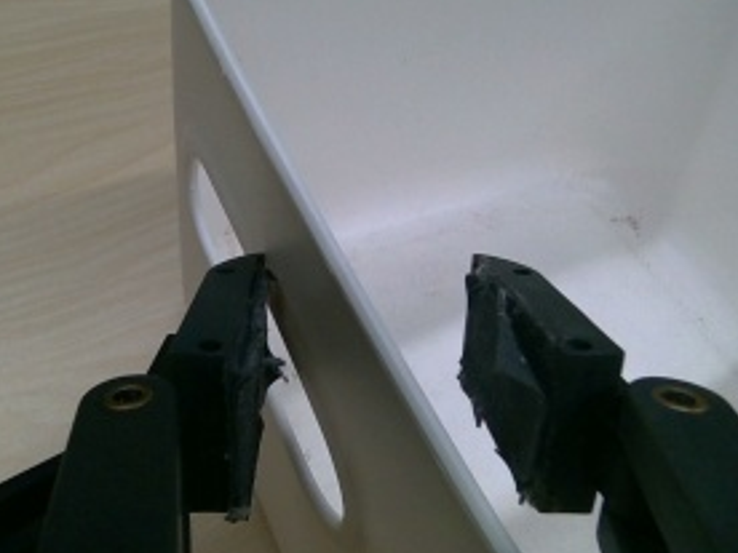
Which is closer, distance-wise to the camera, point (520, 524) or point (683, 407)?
point (683, 407)

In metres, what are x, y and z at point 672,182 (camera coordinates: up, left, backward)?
(0.048, -0.155, -0.310)

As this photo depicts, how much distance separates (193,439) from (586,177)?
0.29 meters

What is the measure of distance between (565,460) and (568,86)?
24.7cm

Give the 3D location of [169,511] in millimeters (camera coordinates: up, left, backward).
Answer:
(-22, 18, -52)

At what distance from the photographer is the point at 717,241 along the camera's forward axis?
0.30 meters

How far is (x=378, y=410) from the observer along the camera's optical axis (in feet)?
0.26

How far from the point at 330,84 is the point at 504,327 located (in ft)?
0.53

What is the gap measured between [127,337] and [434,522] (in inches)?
6.98

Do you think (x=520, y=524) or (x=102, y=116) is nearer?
(x=520, y=524)

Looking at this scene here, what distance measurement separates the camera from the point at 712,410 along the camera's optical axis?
0.234 feet

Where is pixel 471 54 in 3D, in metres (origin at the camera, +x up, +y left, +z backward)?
(0.094, -0.043, -0.249)

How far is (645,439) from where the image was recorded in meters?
0.07

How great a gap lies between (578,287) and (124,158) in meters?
0.23

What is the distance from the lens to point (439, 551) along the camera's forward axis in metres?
0.07

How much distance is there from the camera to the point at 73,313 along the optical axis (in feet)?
0.71

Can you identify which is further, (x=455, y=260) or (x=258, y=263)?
(x=455, y=260)

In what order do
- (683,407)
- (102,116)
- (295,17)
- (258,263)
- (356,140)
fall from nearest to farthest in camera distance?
(683,407)
(258,263)
(295,17)
(356,140)
(102,116)

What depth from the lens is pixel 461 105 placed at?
263 mm

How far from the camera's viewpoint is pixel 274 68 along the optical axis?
0.683 ft

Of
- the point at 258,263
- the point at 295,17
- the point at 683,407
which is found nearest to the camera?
the point at 683,407

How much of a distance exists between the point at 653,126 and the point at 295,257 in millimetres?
271

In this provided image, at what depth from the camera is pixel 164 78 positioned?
310 millimetres
